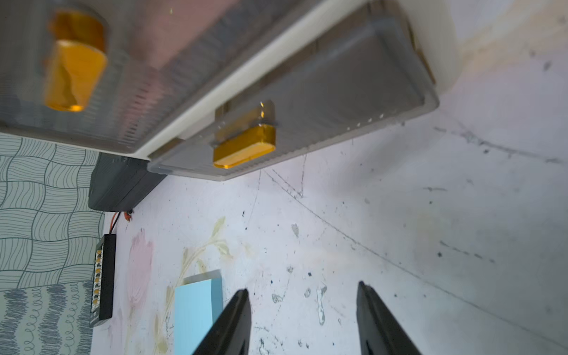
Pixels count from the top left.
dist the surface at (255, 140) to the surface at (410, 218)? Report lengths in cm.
~9.0 cm
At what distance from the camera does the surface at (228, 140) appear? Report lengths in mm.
It's about 137 mm away.
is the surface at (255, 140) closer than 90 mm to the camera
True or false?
false
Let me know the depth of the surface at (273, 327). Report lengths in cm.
Somewhere near 18.2 cm.
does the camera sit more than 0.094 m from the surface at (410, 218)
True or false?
true
